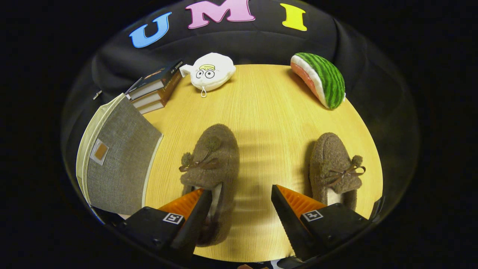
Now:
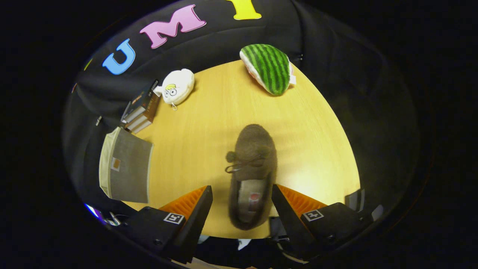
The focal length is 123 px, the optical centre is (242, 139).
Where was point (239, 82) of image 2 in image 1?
[287, 86]
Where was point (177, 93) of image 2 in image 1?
[214, 77]
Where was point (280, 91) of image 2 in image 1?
[336, 106]
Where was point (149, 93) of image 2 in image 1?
[171, 70]
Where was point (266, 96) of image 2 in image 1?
[319, 107]
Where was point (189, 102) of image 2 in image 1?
[224, 92]
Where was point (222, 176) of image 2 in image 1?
hidden
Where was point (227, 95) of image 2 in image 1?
[278, 95]
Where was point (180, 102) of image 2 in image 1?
[212, 89]
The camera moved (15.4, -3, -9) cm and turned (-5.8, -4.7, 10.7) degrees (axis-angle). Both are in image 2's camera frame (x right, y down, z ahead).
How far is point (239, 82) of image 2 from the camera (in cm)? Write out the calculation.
Same point in image 1: (287, 86)
Lens distortion: too large to triangulate
Depth by eye ~ 42.3 cm
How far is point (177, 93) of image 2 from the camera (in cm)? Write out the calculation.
Same point in image 1: (214, 77)
Lens distortion: too large to triangulate
Depth by eye ~ 40.4 cm
